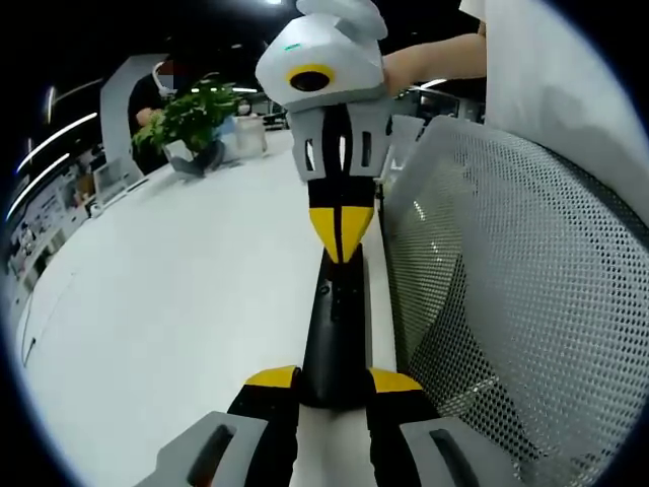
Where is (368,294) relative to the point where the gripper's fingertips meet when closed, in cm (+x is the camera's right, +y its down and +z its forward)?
(2.9, -2.3, 5.3)

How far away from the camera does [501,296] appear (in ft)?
0.407

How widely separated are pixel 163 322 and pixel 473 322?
268 mm

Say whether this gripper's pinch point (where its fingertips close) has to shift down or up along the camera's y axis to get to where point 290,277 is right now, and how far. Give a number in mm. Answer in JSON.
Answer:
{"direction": "up", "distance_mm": 37}

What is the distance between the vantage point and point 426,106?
3.293 metres

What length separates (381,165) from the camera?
0.136 m

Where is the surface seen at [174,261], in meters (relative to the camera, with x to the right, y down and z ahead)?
(-0.198, -0.002, 0.209)

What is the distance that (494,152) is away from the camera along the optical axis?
0.139 meters

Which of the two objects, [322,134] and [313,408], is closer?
[313,408]

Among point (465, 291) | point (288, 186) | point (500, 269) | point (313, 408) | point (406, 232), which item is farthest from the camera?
point (288, 186)

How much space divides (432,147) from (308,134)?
15.8 centimetres

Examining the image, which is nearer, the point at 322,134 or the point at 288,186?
the point at 322,134

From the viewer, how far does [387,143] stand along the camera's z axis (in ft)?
0.425

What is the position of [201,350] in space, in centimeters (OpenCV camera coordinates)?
(-10.4, 6.8, 13.1)

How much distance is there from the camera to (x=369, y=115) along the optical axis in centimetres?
12.4

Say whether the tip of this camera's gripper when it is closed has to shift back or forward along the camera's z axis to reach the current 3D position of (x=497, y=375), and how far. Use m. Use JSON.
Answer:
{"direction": "back", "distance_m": 0.019}

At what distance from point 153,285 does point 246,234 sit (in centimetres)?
13.5

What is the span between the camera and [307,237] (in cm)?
24.2

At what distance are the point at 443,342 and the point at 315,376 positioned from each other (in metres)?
0.112

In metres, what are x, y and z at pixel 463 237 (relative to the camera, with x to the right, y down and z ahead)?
(0.114, -0.022, 0.167)

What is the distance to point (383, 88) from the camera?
10.2cm

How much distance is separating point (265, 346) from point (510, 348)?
17.7 centimetres

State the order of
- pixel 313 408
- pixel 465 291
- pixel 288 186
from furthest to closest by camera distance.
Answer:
pixel 288 186 → pixel 465 291 → pixel 313 408

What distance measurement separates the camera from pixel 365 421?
0.101 metres

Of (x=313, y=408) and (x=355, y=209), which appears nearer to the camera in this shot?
(x=313, y=408)

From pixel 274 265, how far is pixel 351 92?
0.543 ft

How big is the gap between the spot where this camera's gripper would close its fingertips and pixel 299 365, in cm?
2.9
